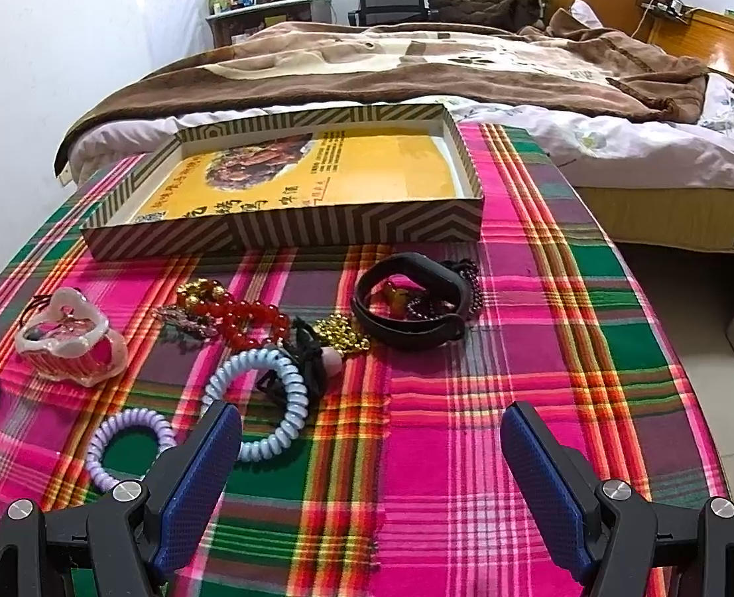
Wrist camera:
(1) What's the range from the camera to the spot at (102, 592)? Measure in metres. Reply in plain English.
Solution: Seen from the camera, the spot at (102, 592) lies at a depth of 0.042 m.
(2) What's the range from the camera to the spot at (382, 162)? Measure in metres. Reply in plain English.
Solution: Seen from the camera, the spot at (382, 162) lies at a depth of 0.379 m.
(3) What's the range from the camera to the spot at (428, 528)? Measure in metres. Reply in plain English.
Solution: Seen from the camera, the spot at (428, 528) lies at a depth of 0.144 m.
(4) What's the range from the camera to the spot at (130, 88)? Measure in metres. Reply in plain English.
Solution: Seen from the camera, the spot at (130, 88) lies at a depth of 0.812 m.
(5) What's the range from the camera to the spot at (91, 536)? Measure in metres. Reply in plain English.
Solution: Seen from the camera, the spot at (91, 536) lies at a depth of 0.053 m.
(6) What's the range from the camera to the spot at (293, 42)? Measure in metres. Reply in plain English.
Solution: Seen from the camera, the spot at (293, 42) lies at a depth of 1.162 m.
